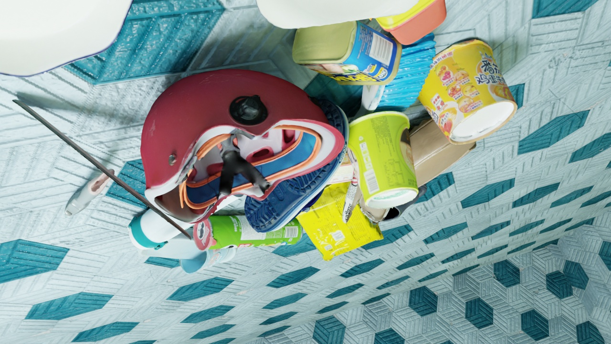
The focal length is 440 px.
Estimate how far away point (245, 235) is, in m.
0.89
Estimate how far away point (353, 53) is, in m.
0.48
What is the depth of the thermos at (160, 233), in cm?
75.3
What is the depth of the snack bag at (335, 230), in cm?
94.5
